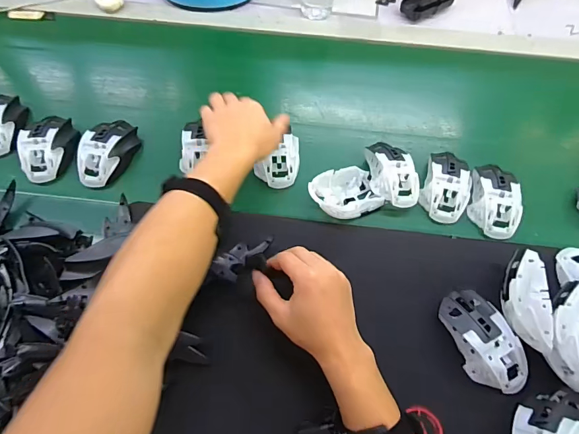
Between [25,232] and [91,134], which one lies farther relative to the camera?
[91,134]

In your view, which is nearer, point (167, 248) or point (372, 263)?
point (167, 248)

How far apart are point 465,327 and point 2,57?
3.473 ft

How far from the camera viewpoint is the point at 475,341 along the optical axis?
0.42 metres

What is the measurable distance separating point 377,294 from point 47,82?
0.97m

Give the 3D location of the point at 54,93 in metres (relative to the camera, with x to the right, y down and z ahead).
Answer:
(-0.608, -0.320, 0.983)

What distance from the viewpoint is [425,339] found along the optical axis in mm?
453

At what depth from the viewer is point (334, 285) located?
1.224ft

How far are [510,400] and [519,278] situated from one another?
0.431ft

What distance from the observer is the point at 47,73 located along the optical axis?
0.95 meters

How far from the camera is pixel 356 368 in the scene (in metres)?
0.36

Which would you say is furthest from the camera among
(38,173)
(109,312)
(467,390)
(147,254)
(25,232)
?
(38,173)

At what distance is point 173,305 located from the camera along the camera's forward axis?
0.28 m

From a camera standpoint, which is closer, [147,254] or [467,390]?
[147,254]

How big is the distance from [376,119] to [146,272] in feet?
1.53

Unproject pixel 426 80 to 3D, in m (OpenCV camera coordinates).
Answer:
(0.277, -0.278, 0.770)

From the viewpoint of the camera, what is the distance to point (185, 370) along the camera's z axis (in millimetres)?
432

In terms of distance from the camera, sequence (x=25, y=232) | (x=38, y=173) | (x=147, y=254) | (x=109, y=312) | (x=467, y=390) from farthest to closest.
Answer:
(x=38, y=173), (x=25, y=232), (x=467, y=390), (x=147, y=254), (x=109, y=312)

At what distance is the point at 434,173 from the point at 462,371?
255 mm

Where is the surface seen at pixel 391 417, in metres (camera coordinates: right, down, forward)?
(0.095, 0.188, 0.355)

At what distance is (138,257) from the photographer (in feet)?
0.90

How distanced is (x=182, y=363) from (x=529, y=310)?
1.265ft

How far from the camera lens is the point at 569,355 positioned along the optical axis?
39.0 centimetres
